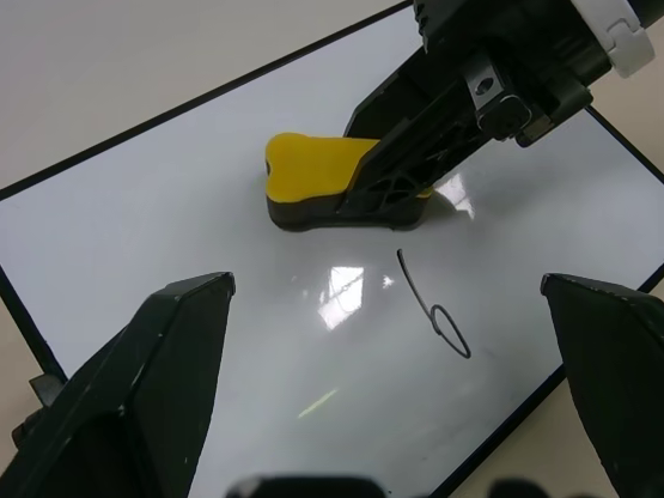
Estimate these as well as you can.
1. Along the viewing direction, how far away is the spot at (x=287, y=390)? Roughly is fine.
19 cm.
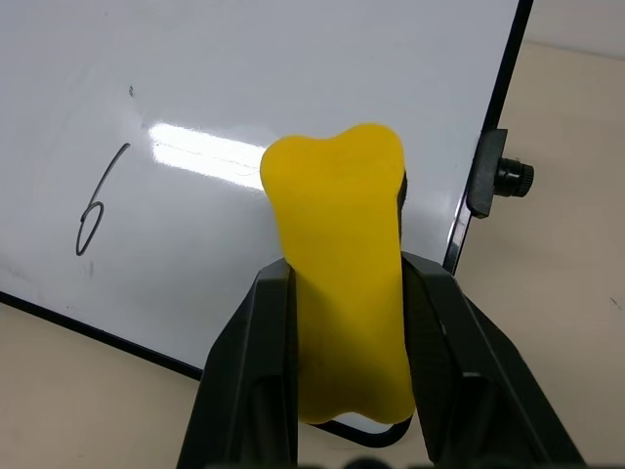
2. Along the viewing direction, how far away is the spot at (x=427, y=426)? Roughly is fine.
7 cm.
